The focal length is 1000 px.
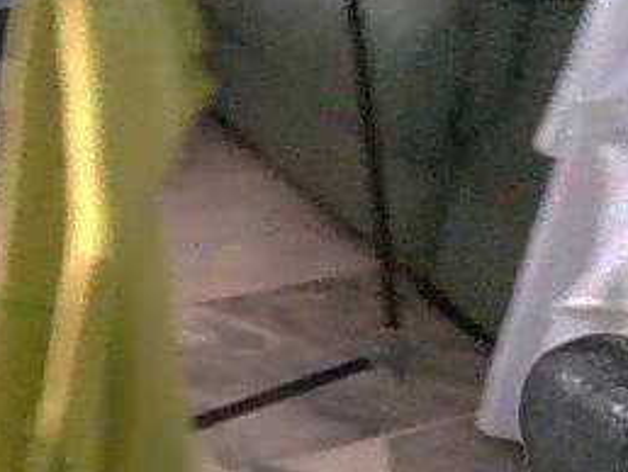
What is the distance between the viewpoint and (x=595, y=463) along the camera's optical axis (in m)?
0.088

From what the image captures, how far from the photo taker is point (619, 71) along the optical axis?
70.8 centimetres

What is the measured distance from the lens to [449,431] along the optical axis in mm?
1133

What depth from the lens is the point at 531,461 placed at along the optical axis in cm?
10.2

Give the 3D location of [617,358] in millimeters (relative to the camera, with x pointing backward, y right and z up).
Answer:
(-93, 27, -11)

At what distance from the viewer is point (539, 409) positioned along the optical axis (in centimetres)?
10.0

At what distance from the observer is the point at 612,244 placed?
2.258 feet

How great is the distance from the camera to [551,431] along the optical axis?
3.84 inches

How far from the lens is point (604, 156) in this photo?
73.3 centimetres

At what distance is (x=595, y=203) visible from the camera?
0.753m
